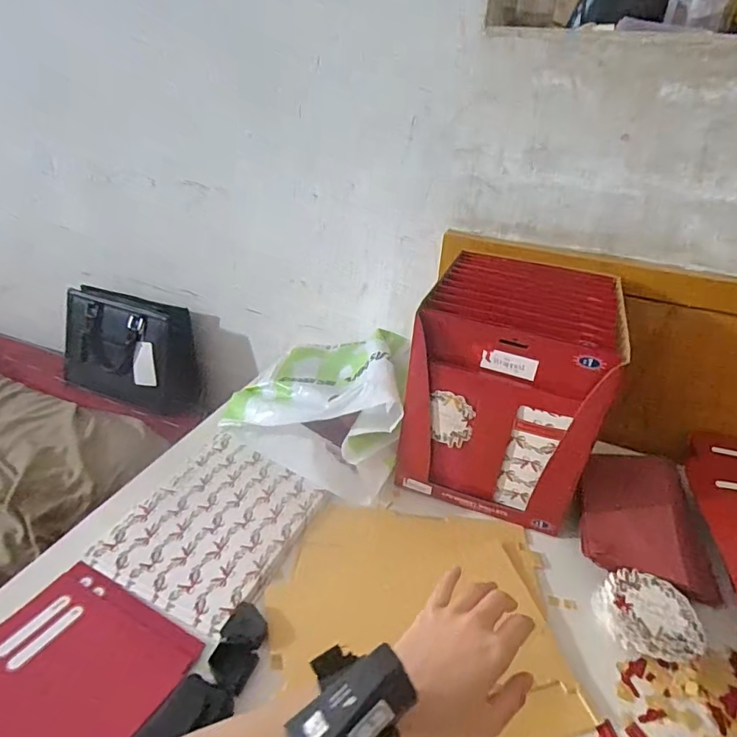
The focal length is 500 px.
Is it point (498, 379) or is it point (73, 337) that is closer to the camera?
point (498, 379)

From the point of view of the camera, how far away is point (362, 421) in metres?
0.62

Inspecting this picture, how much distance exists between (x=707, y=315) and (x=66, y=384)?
1.16 meters

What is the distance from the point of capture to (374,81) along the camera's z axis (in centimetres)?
68.0

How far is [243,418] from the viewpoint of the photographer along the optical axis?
0.63m

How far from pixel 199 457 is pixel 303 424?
156 mm

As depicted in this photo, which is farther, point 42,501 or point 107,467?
point 107,467

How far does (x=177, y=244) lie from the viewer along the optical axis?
964mm

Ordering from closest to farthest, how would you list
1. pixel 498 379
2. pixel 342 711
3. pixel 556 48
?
pixel 342 711 → pixel 498 379 → pixel 556 48

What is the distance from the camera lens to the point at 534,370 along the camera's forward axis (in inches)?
19.91

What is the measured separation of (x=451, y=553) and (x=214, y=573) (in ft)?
0.84

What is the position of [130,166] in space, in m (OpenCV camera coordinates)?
(-0.432, -0.366, 0.907)

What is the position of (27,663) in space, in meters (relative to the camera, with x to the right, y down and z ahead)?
(-0.301, 0.260, 0.442)

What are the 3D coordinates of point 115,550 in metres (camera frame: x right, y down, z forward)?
(-0.269, 0.194, 0.533)

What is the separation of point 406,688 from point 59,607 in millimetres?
378

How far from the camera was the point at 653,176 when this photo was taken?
60.9 centimetres

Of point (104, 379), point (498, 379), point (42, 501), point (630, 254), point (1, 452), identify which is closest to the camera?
point (498, 379)

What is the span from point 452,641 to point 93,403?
0.86 metres

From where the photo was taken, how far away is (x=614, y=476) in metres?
0.60

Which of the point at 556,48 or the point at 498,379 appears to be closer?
the point at 498,379

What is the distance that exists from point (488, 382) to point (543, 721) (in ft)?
0.99

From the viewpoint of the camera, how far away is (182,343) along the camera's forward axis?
97.5 centimetres

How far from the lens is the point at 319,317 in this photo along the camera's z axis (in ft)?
2.98
